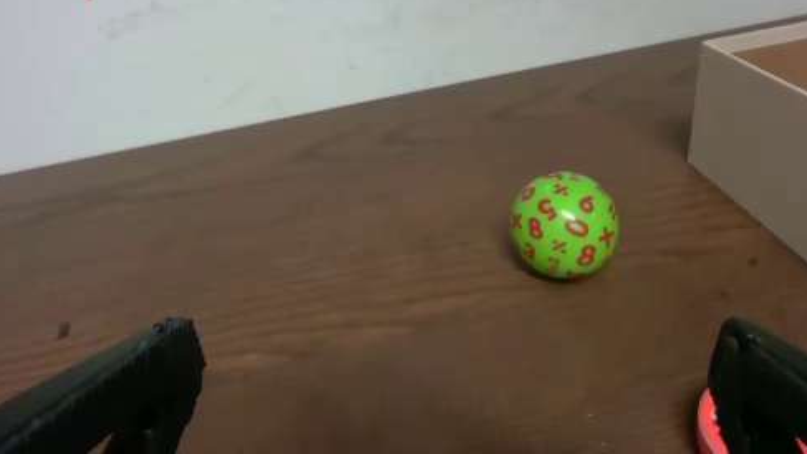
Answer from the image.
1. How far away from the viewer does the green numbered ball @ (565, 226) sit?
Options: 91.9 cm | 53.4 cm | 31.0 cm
31.0 cm
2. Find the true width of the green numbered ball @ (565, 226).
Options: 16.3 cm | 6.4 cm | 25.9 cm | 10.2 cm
6.4 cm
